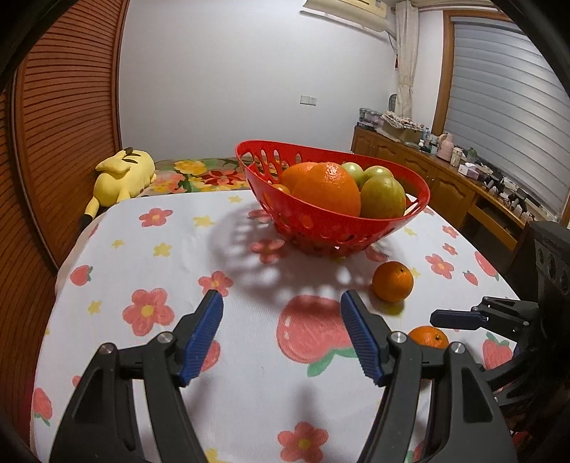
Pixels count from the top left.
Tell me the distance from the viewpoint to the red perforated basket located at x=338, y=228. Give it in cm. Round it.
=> 19 cm.
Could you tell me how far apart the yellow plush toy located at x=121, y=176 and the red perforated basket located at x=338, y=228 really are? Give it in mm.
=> 890 mm.
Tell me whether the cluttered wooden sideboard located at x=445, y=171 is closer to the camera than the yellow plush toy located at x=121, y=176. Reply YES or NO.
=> NO.
